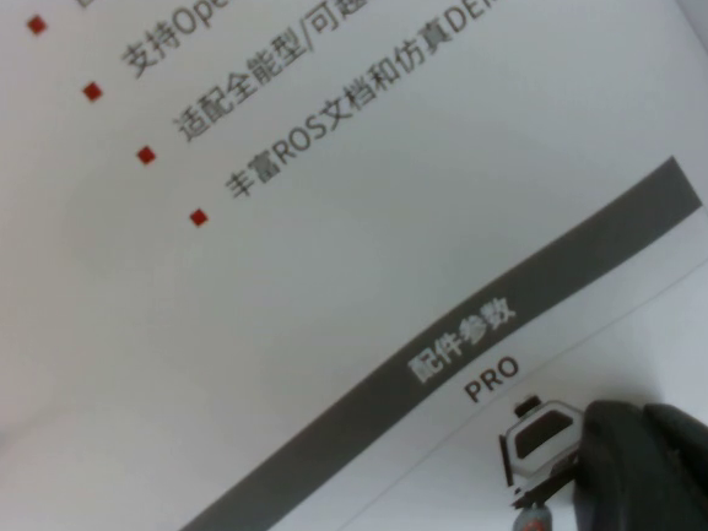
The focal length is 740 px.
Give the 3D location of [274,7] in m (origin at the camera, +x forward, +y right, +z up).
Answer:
(0.115, -0.012, 0.039)

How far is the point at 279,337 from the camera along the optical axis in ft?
0.400

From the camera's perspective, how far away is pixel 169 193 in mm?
117

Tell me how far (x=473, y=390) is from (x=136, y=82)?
0.235 ft

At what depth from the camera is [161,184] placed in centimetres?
11.7

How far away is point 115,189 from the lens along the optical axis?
116 mm

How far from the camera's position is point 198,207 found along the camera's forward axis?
4.66 inches

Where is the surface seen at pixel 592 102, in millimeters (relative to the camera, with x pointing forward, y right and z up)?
(119, 38, 26)

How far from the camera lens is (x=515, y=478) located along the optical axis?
11.9 centimetres

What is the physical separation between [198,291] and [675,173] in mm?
79

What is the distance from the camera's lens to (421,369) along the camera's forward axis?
12.1cm

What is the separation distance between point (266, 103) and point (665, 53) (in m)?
0.063

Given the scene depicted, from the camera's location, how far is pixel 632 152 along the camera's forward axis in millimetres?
120

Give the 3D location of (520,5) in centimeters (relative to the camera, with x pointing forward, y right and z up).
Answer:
(11.6, 2.6, 4.0)

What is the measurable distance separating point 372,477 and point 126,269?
0.052 metres

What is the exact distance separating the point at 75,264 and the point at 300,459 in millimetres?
48

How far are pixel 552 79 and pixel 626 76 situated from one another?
0.012 m

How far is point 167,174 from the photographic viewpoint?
11.7cm
